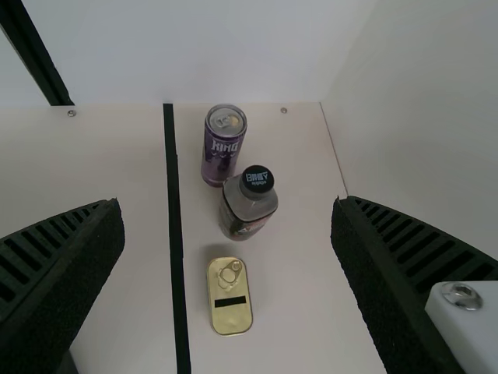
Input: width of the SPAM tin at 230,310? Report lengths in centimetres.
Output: 5.5cm
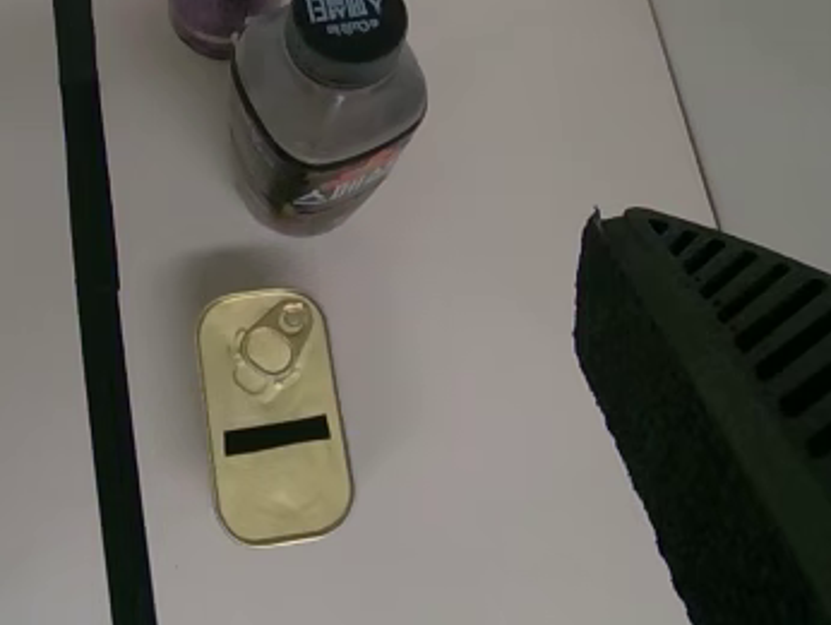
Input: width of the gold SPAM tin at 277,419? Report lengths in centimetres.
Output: 5.3cm
